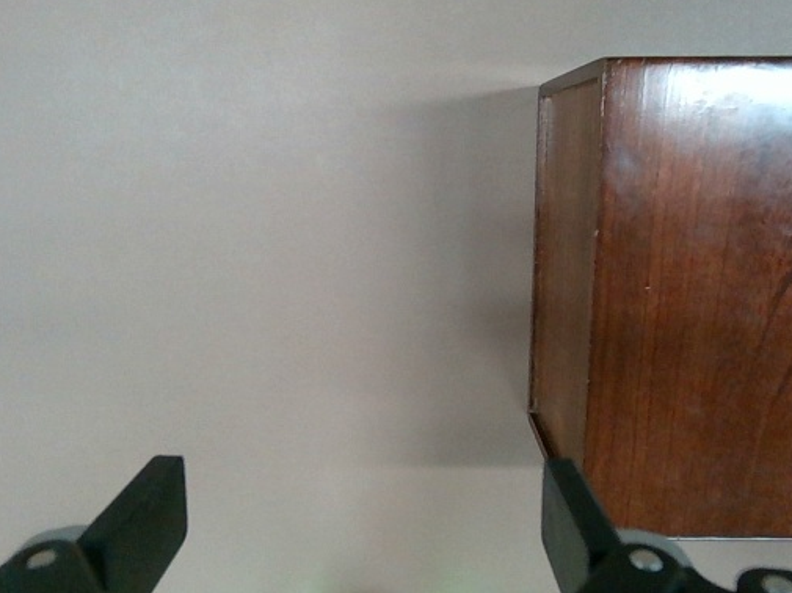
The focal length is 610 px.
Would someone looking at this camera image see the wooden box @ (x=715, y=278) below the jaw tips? No.
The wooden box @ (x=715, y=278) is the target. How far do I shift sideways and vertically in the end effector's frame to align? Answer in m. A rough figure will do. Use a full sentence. To line the gripper up with the wooden box @ (x=715, y=278) in its own frame, it should move 0.22 m right and 0.03 m up.
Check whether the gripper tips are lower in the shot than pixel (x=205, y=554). No.
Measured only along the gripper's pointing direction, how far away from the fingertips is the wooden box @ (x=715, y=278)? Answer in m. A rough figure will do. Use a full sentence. Counting only the direction the gripper points, the wooden box @ (x=715, y=278) is ahead of the jaw tips by 0.25 m.
